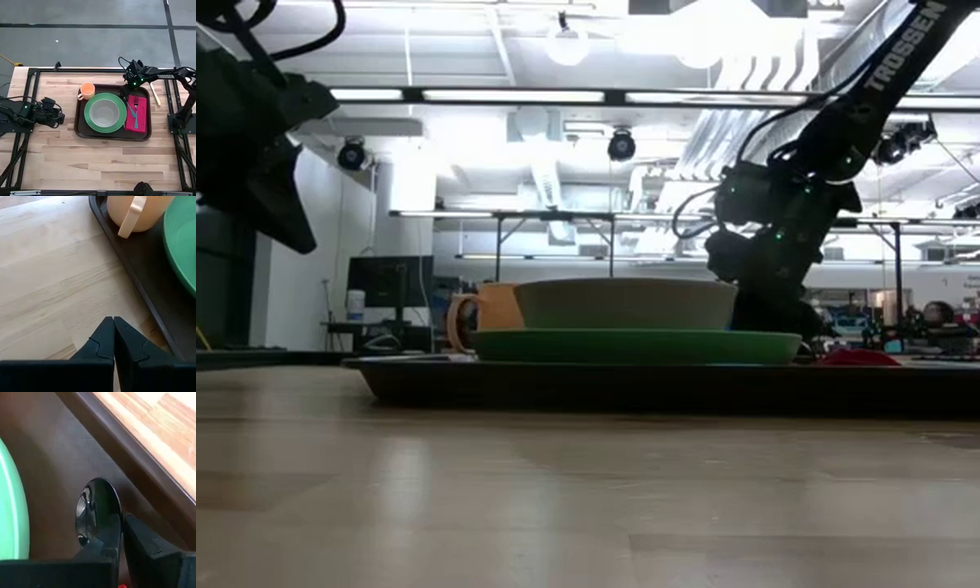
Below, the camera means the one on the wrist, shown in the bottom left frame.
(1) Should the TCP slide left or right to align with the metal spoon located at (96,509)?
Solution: Left
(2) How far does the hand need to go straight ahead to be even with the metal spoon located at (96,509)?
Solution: Around 0.015 m
